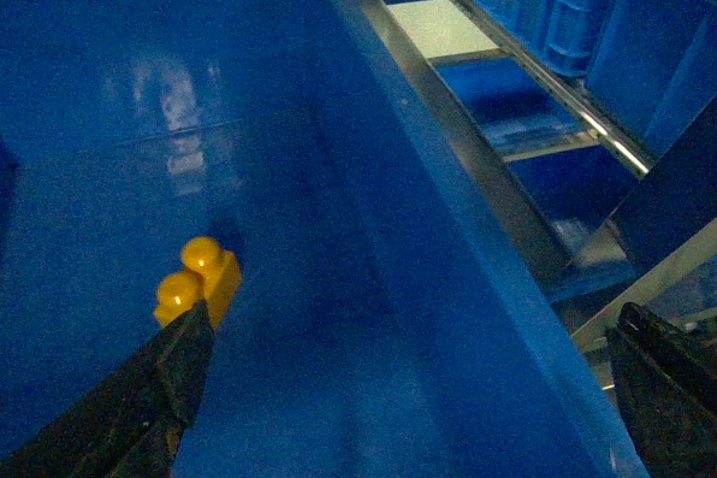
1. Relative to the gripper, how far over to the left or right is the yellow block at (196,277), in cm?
12.3 to the left
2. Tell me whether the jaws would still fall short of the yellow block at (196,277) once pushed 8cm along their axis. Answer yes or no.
Yes.
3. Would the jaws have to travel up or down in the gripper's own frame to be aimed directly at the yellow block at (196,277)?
down
